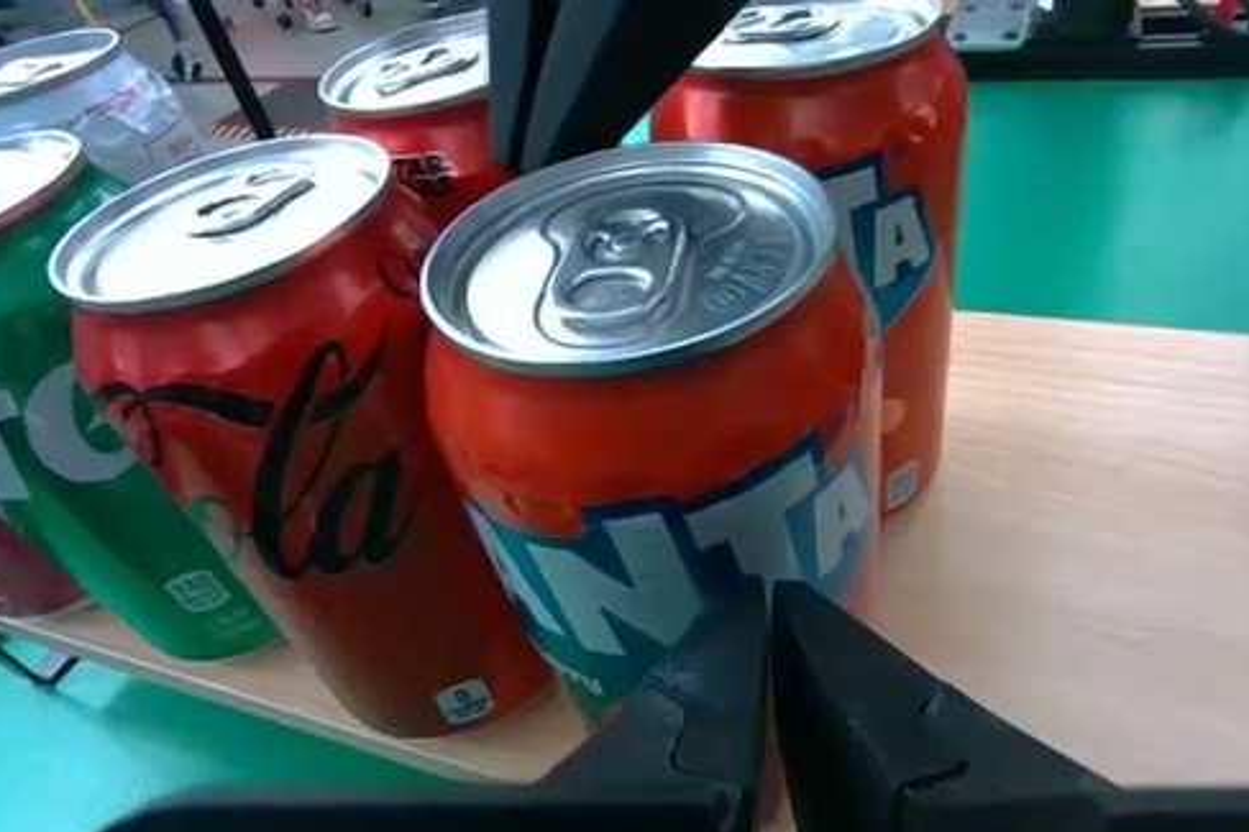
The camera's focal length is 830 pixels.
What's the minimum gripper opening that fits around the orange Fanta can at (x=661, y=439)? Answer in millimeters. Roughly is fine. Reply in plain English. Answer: Approximately 58 millimeters.
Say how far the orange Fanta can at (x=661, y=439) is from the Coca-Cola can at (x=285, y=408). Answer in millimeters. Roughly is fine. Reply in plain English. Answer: Looks like 65 millimeters.
